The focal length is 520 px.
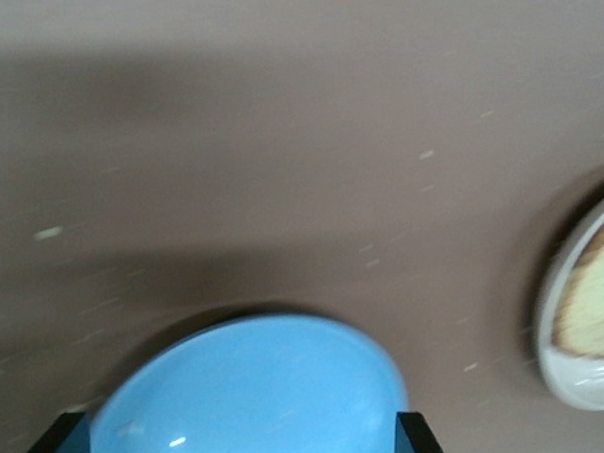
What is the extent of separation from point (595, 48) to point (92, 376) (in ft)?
1.159

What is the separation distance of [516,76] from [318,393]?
228 mm

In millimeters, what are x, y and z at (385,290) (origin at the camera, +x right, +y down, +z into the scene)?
(52, 41, 331)

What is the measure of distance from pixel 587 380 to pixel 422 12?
311 mm

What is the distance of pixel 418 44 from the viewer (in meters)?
0.280

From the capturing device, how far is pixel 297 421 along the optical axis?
33.7cm

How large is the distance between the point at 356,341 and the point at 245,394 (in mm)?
76

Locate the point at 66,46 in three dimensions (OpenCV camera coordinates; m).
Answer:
(-0.105, -0.080, 0.224)

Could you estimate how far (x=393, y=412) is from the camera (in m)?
0.344

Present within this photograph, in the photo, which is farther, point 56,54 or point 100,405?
point 100,405

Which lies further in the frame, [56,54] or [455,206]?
[455,206]

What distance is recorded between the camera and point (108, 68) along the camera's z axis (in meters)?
0.233

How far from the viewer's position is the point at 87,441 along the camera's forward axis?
0.147 m

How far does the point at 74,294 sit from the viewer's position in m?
0.264

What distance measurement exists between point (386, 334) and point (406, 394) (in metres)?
0.058

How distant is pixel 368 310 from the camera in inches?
13.07

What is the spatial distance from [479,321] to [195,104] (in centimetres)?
24.6

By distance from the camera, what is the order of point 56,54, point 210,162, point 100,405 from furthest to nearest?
point 100,405 → point 210,162 → point 56,54

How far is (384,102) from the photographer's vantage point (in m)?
0.286

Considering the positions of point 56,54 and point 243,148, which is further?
point 243,148

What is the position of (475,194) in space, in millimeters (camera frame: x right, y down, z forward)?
(107, -20, 328)

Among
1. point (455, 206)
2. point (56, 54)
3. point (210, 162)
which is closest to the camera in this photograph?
point (56, 54)

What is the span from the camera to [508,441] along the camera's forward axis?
0.428 meters
